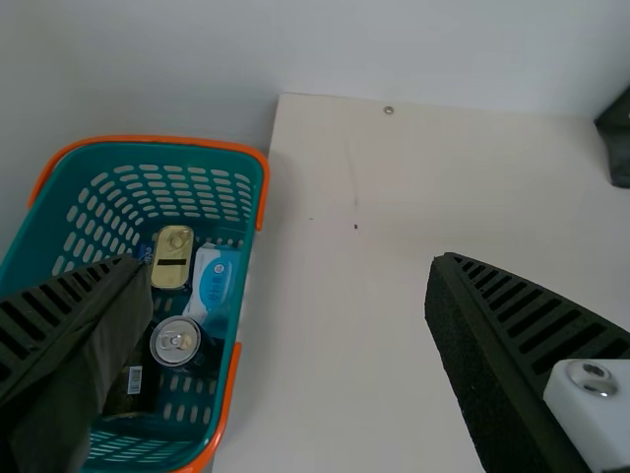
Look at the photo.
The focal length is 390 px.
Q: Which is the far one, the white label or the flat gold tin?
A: flat gold tin
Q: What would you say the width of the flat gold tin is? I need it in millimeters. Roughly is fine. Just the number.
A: 55
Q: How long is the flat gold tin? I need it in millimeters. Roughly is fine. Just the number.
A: 100
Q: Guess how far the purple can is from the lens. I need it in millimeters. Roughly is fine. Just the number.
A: 414
